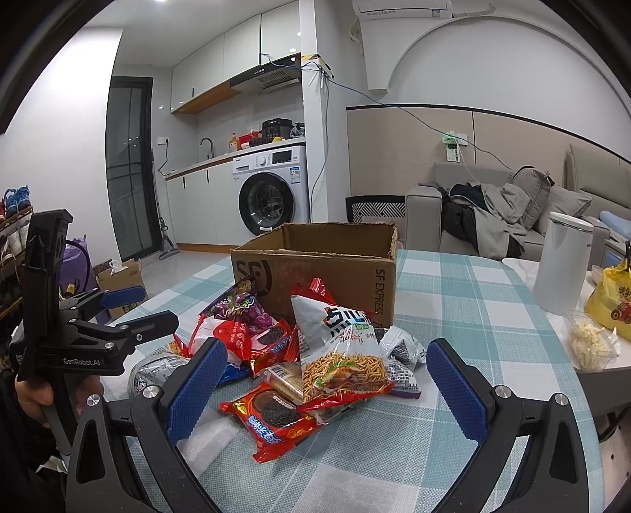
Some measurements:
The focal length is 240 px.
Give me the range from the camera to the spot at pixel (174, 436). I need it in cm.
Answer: Roughly 5.1 cm from the viewpoint.
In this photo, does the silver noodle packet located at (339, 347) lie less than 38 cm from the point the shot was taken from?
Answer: yes
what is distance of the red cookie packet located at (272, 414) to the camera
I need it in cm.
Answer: 15.7 cm from the camera.
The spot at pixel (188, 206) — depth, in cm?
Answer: Estimated at 218.0 cm.
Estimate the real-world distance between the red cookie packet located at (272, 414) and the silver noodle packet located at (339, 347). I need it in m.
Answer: ~0.075 m
